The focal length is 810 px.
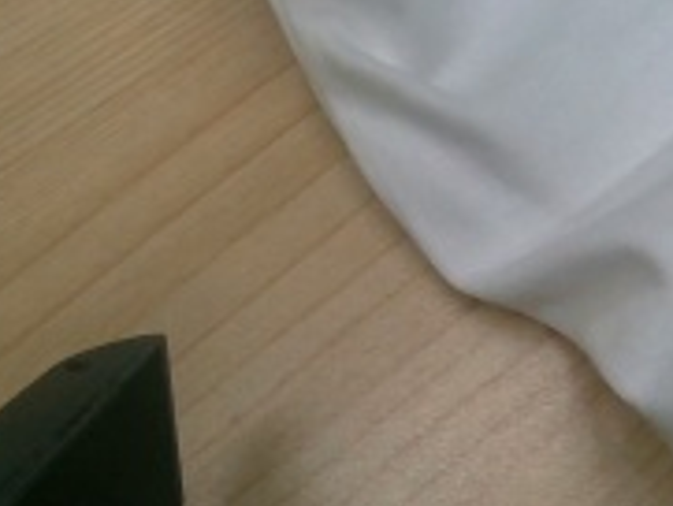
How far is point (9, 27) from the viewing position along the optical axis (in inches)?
6.41

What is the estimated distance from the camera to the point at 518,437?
0.353ft

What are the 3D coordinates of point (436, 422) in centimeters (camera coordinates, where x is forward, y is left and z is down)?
(11.1, -1.4, 2.4)

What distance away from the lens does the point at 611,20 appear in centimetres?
11.9

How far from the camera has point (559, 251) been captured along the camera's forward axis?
0.320 feet

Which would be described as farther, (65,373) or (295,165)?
(295,165)

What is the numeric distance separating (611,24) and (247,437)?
81mm

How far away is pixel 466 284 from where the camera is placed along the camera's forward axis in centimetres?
11.6

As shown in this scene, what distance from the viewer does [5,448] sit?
0.071 meters

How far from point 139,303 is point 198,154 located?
0.090 feet

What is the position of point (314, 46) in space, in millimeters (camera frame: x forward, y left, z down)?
(140, 3, -34)

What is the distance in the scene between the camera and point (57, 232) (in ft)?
0.458

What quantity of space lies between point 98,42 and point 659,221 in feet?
0.353

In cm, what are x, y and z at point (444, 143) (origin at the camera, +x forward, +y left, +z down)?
(11.4, -1.5, -1.5)

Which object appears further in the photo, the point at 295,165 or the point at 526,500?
the point at 295,165

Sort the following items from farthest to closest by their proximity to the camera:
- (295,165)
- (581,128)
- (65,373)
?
1. (295,165)
2. (581,128)
3. (65,373)

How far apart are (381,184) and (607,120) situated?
37 mm

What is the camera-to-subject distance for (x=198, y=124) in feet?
0.469

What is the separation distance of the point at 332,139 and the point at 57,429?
2.94 inches

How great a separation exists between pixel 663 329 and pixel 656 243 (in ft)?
0.036

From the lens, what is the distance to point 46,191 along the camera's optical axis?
0.473 ft

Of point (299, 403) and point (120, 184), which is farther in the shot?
point (120, 184)

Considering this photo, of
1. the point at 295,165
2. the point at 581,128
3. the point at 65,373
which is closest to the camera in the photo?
the point at 65,373
